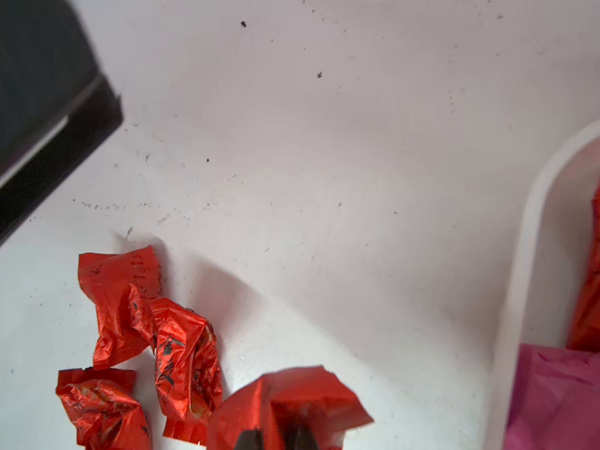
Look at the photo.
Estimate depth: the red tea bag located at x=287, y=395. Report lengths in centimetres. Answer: 8.5
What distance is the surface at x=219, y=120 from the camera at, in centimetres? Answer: 27.9
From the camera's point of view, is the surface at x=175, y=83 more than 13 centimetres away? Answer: Yes
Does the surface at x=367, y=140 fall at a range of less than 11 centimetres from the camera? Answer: No
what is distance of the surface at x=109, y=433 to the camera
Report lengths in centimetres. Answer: 20.6
